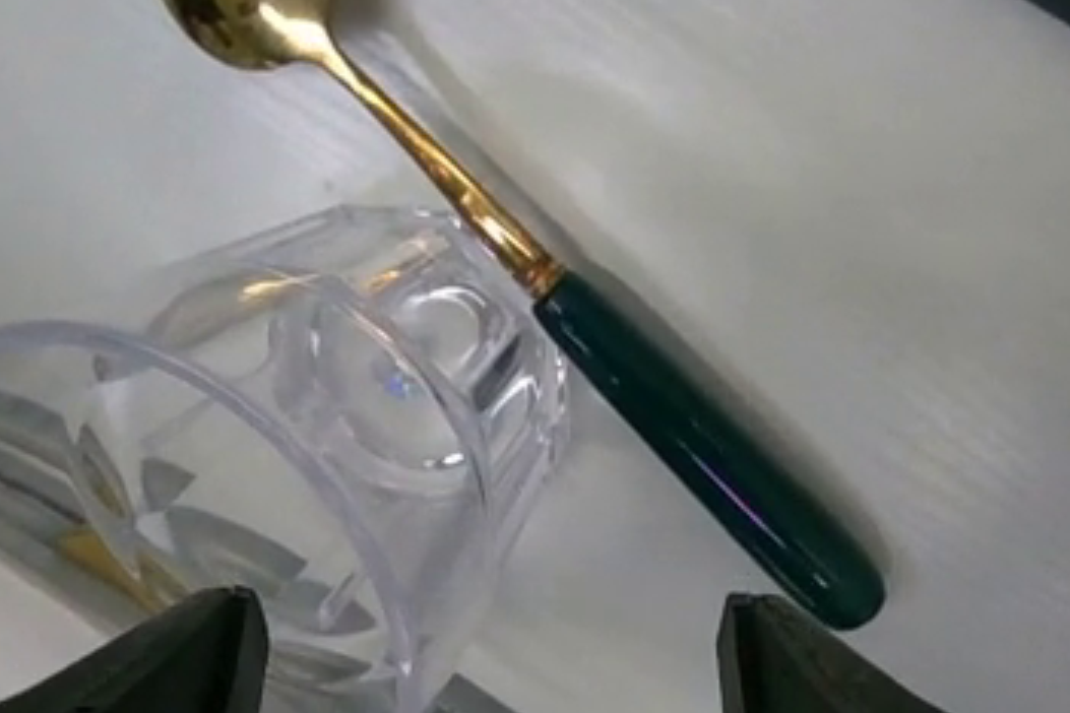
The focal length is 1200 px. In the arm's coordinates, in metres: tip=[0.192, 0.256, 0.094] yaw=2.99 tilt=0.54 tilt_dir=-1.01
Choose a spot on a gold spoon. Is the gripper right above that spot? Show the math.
Gold spoon: pixel (507, 263)
Spot straight below the gripper: (647, 408)
Offset right in the picture ≈ -0.028 m
Offset up in the picture ≈ 0.021 m
Picture right, in the arm's axes = (cos(yaw), sin(yaw)) = (cos(2.99), sin(2.99)) = (-0.989, 0.151)
Picture up, in the arm's axes = (-sin(yaw), cos(yaw)) = (-0.151, -0.989)
Move = offset right × picture right + offset up × picture up = -0.028 × (-0.989, 0.151) + 0.021 × (-0.151, -0.989) = (0.025, -0.025) m
New position = tip + move = (0.192, 0.256) + (0.025, -0.025) = (0.217, 0.231) m
Length of the move = √(0.025² + (-0.025)²) = 0.035 m
Lined up (within 0.02 m)? 0.035 ≥ 0.02, so no
